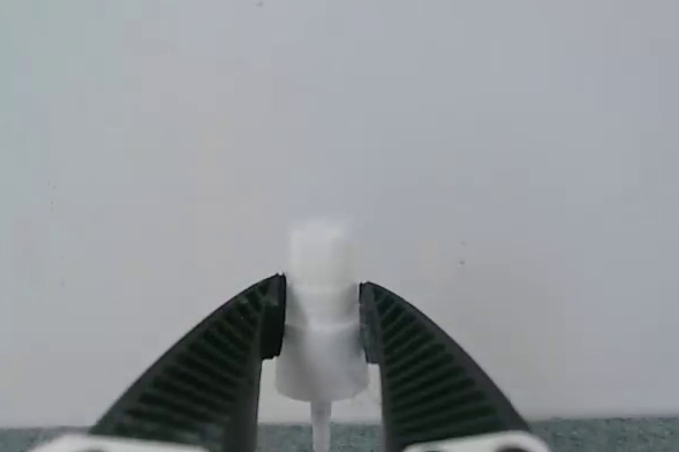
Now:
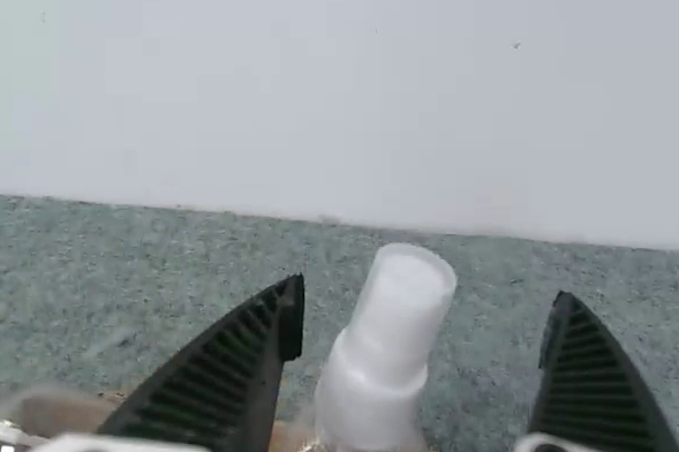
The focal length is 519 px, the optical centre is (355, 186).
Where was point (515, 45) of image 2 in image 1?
[464, 261]
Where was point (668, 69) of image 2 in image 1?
[595, 268]
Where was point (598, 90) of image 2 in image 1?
[541, 289]
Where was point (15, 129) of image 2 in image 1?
[42, 367]
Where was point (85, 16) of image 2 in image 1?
[106, 272]
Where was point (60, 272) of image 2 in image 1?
out of view
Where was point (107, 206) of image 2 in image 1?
hidden
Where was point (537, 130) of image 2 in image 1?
[498, 325]
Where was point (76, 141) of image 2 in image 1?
[95, 372]
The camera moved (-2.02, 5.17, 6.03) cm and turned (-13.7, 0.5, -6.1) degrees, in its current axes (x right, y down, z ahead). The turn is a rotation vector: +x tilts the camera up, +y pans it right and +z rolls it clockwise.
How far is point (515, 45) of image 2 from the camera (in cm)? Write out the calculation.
In image 1: (464, 261)
Lens distortion: small
With the camera's turn undone = (464, 261) rotated by (13.7, -0.5, 6.1) degrees = (456, 147)
Parallax in y = 147 − 45 = 102 px
Pixels from centre = 147 − 186 = -39 px
Depth = (focal length × move down − pixels from centre × move ahead) / parallax = (519 × 5.17 − (-39) × 6.03) / 102 = (2683.23 − (-235.17)) / 102 = 2918.4 / 102 = 28.6 cm
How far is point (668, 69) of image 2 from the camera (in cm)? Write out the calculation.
In image 1: (595, 268)
Lens distortion: small
With the camera's turn undone = (595, 268) rotated by (13.7, -0.5, 6.1) degrees = (583, 168)
Parallax in y = 168 − 69 = 99 px
Pixels from centre = 168 − 186 = -18 px
Depth = (focal length × move down − pixels from centre × move ahead) / parallax = (519 × 5.17 − (-18) × 6.03) / 99 = (2683.23 − (-108.54)) / 99 = 2791.77 / 99 = 28.2 cm
